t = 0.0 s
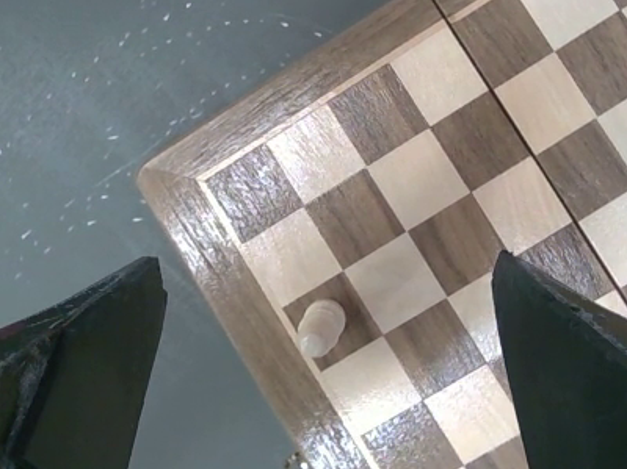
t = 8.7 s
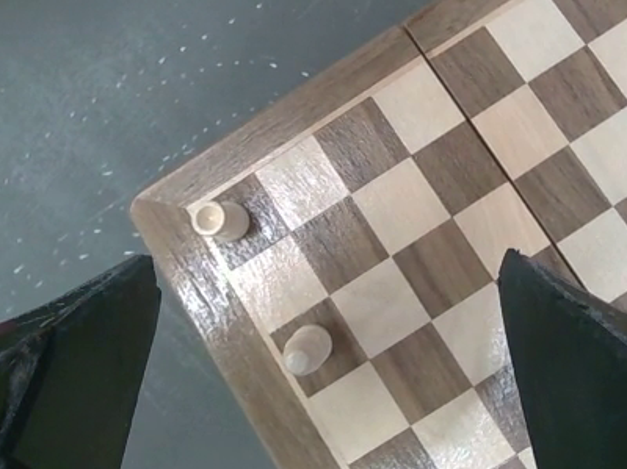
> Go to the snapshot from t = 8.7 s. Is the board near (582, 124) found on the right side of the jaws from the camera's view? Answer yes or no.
yes
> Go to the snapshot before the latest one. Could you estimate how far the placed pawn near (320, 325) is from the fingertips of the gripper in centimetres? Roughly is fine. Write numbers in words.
eight centimetres
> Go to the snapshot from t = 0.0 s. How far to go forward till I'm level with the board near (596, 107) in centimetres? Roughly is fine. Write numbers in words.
ten centimetres
